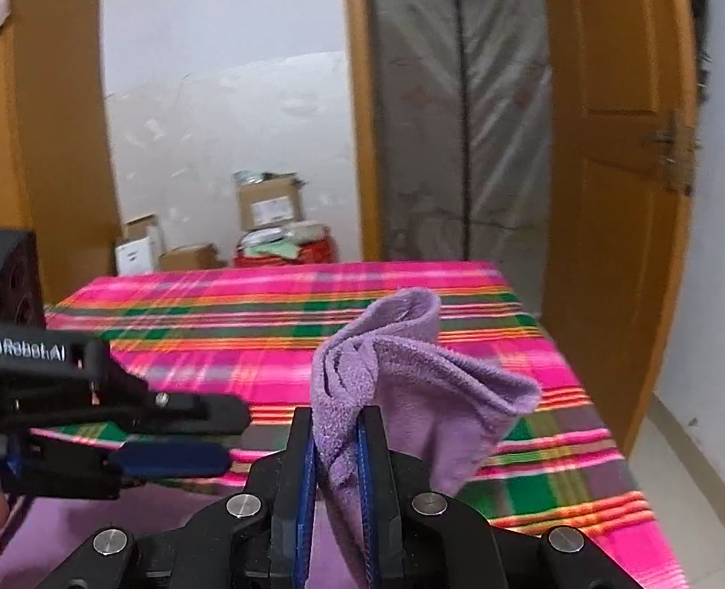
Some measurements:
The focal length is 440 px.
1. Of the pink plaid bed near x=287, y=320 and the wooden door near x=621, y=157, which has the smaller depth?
The pink plaid bed
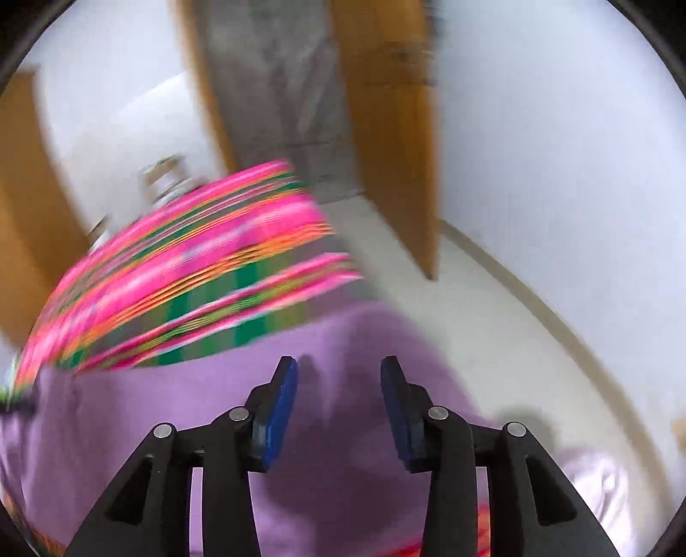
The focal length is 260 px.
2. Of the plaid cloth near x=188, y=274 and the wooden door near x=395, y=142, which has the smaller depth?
The plaid cloth
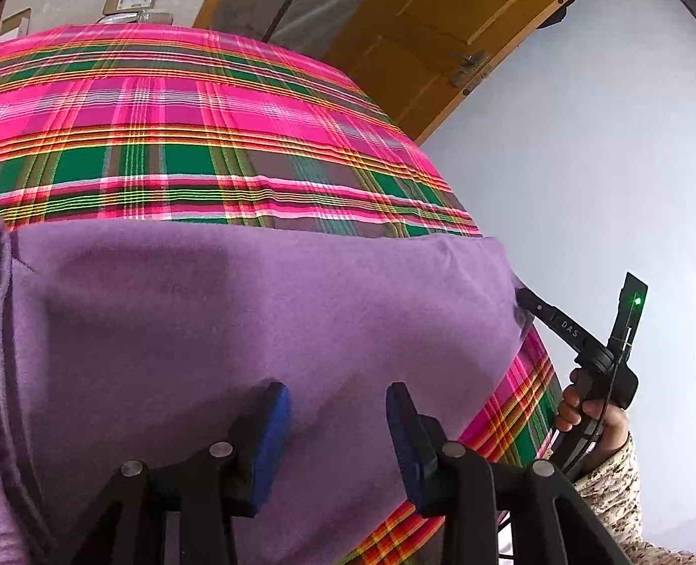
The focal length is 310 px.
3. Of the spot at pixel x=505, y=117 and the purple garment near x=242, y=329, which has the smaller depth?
The purple garment near x=242, y=329
